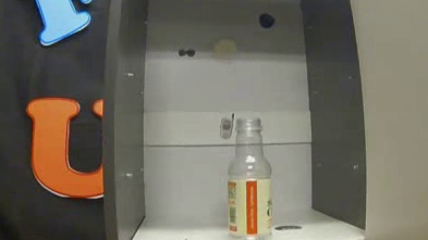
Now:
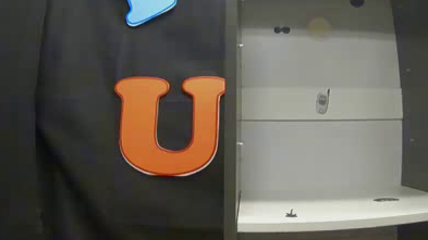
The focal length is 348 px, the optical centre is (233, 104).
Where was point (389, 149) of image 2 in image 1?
[298, 173]
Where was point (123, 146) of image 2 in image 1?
[36, 167]
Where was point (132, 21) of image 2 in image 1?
[45, 40]
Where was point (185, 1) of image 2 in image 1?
[98, 20]
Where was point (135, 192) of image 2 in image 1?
[50, 214]
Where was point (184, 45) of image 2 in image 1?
[94, 65]
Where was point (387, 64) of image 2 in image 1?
[296, 87]
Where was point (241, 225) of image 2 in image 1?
out of view
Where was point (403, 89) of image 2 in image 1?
[311, 112]
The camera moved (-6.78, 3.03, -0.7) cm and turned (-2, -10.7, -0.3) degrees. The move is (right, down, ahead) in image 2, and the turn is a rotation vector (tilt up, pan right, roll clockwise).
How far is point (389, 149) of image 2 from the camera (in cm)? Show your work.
In image 1: (298, 173)
Lens distortion: too large to triangulate
Depth ~ 68.3 cm
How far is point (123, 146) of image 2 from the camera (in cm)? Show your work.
In image 1: (36, 167)
Lens distortion: too large to triangulate
Depth ~ 88.1 cm
